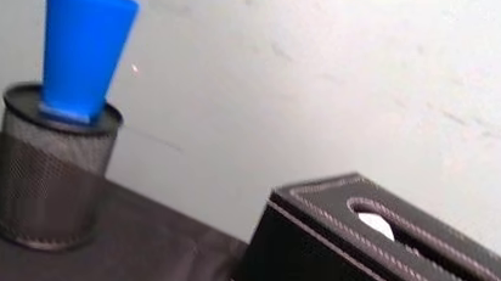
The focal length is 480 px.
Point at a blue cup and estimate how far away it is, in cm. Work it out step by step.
Pixel: (91, 18)
Edge pixels: (46, 40), (116, 64)
Span in pixels = √((116 - 46)² + (64 - 40)²) = 74 px
Real span ≈ 4.8 cm
Distance from the camera = focal length · real span / span in pixels = 480 · 4.8 / 74 = 31.1 cm
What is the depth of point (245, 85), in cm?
65.4
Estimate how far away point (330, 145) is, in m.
0.642
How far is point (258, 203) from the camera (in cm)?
71.0
